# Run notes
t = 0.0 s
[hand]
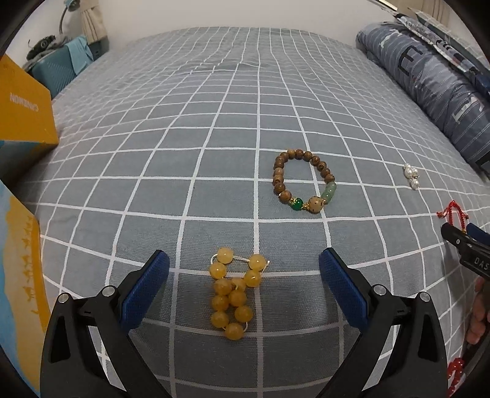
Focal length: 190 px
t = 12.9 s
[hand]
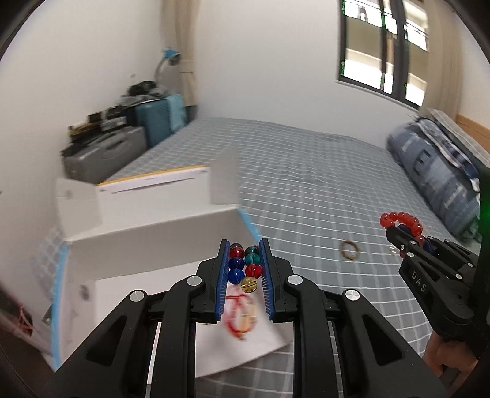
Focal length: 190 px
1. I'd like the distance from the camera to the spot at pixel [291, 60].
Roughly 92.6 centimeters.
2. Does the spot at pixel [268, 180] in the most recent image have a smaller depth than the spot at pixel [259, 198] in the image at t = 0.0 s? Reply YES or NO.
NO.
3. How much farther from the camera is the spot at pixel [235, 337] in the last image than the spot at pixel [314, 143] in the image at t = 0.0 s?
6.3 centimeters.
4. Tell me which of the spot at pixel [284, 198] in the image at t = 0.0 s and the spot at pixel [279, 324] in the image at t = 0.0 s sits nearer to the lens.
The spot at pixel [279, 324] in the image at t = 0.0 s.
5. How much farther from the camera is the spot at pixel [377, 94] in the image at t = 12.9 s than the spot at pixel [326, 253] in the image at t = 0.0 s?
75.9 centimeters.
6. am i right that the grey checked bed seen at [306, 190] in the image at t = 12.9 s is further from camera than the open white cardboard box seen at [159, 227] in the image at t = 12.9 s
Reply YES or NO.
YES.
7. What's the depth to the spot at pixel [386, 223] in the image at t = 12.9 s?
Roughly 17.4 centimeters.
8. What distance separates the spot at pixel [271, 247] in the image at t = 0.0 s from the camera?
Roughly 11.5 centimeters.
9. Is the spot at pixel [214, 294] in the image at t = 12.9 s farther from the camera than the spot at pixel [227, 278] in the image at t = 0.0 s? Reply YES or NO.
NO.
